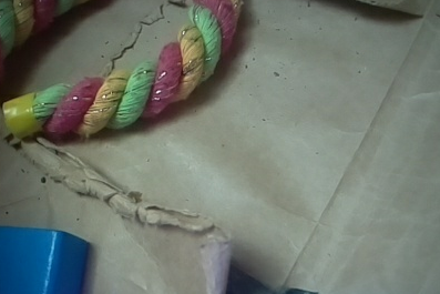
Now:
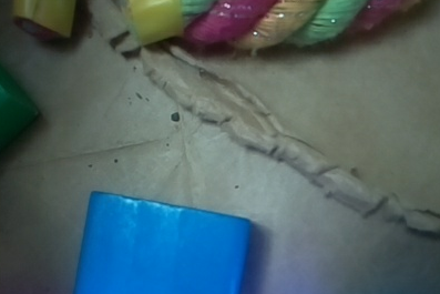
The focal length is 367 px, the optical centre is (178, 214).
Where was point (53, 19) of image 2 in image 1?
moved
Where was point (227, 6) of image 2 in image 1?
moved
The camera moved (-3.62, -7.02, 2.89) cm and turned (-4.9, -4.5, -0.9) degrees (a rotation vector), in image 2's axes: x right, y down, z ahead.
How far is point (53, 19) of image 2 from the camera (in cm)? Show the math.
Match in image 1: it moved, so can't triangulate
Depth by eye ≈ 8.9 cm
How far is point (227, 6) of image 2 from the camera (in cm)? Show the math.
Match in image 1: it moved, so can't triangulate
Depth by eye ≈ 7.9 cm
